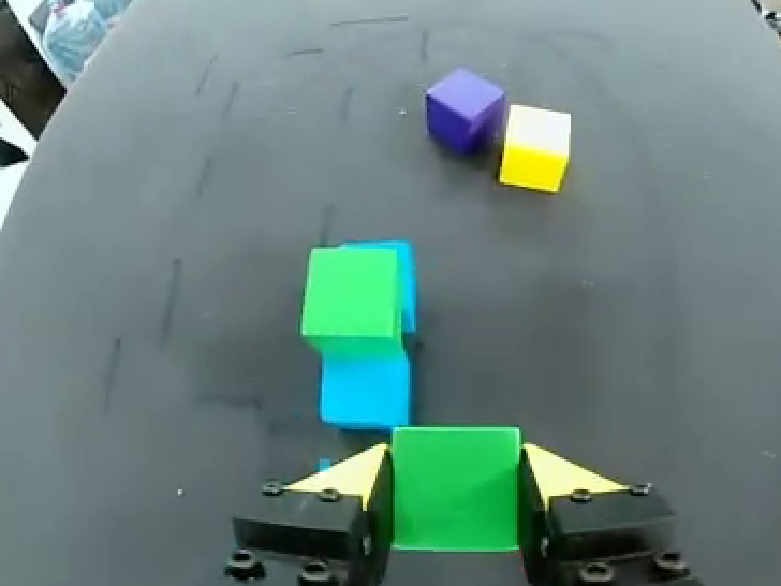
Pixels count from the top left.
(1) The yellow cube at (535, 153) is where the light-blue cube at (363, 393) has to end up. Which way does it move, left or right?
Solution: right
(2) In this photo, which way must the yellow cube at (535, 153) travel vertically to reach the light-blue cube at (363, 393): up or down?
Solution: down
(3) Quick one: is the green cube at (455, 473) farther from the lens than the yellow cube at (535, 153), or closer?
Solution: closer
(4) With respect to the purple cube at (464, 108), what is the relative position of the green cube at (455, 473) along the camera's left/right, up/down and forward/back axes? Report lengths in inches. Round it. Use signs: + is left and up and forward.
Solution: (0, -5, -4)
(5) Does the yellow cube at (535, 153) measure under 0.7 inches across? Write 1 for yes and 0 for no.
Solution: 0
(6) would the green cube at (455, 473) travel farther from the camera or closer to it on its way to the light-blue cube at (363, 393)?
Solution: farther
